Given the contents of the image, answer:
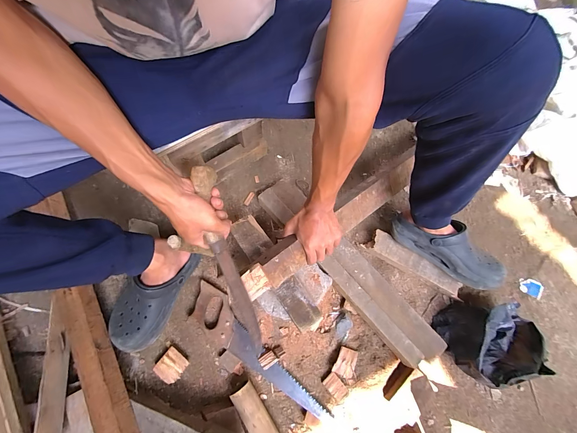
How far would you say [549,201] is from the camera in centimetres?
76.4

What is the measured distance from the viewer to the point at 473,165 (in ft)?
1.196

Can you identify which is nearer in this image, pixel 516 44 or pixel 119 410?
pixel 516 44

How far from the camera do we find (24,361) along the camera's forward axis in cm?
59.0

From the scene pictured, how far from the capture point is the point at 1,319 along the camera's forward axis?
0.608 meters

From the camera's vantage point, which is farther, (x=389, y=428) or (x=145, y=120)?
(x=389, y=428)

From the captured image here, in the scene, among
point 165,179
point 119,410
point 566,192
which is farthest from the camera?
point 566,192

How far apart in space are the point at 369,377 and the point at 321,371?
113mm

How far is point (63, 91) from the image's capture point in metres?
0.283

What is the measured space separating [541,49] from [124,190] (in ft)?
2.777

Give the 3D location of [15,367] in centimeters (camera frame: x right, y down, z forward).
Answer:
(-58.7, 32.5, 57.5)

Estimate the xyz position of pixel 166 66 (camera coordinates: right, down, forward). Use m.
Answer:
(-0.160, -0.195, 0.349)

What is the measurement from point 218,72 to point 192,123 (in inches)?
3.17

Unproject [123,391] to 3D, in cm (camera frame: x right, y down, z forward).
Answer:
(-32.8, 34.7, 52.7)

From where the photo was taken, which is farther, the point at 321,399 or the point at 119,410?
the point at 321,399

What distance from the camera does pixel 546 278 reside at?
2.291 feet

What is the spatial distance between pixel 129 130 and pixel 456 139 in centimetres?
40.9

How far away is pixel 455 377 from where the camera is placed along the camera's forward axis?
617 mm

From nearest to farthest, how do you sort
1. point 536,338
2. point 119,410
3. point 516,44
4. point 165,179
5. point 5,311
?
point 516,44
point 165,179
point 119,410
point 536,338
point 5,311

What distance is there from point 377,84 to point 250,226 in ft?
1.300

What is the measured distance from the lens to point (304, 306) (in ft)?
1.813

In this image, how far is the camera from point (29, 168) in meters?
0.311

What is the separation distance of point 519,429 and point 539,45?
2.532ft
